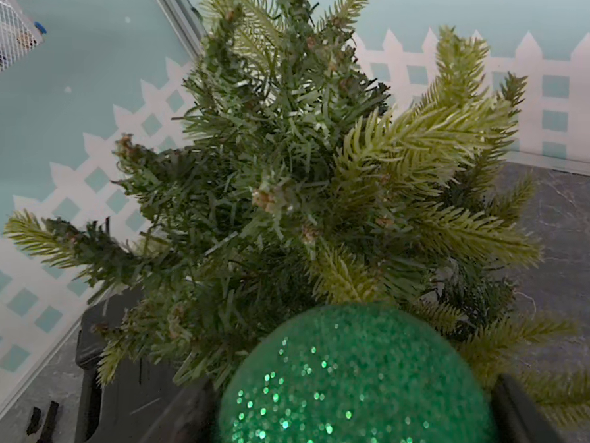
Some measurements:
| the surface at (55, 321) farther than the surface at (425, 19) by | 25.8 cm |
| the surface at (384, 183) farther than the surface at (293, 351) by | 7.8 cm |
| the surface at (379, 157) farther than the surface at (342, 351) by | 6.3 cm |
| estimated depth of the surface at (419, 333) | 8.6 cm |
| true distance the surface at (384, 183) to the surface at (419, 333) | 8.5 cm |
